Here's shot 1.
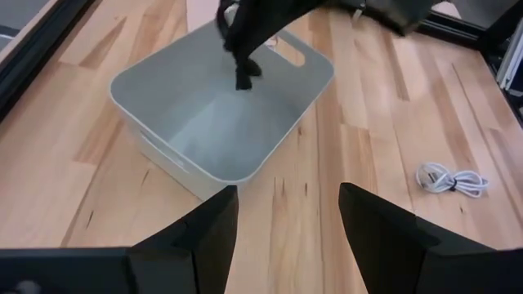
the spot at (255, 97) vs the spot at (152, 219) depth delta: 10.2 centimeters
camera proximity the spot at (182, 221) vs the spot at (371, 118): the spot at (182, 221)
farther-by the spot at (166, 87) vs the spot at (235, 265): 4.1 centimeters
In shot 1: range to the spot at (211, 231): 7.1 centimeters
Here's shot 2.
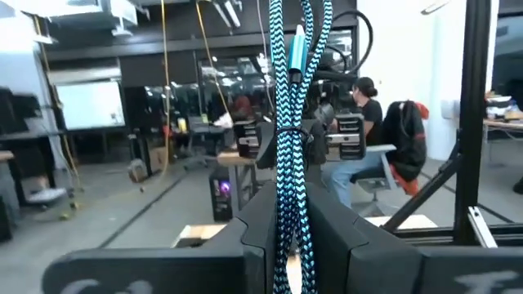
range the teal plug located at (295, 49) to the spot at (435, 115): 456.3 centimeters
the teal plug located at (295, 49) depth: 11.7 centimeters
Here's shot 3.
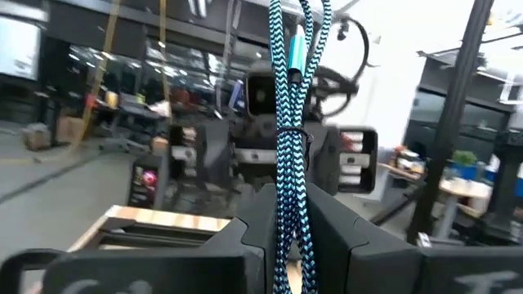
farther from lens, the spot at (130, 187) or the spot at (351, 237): the spot at (130, 187)
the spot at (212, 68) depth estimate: 436.1 centimeters
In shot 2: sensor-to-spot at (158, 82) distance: 443.7 centimeters
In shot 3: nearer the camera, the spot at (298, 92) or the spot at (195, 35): the spot at (298, 92)
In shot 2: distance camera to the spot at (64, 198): 339.9 centimeters
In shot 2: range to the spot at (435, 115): 388.5 centimeters
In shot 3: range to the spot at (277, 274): 8.5 centimeters
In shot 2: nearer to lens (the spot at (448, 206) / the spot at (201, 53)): the spot at (448, 206)
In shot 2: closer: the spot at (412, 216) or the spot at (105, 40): the spot at (412, 216)
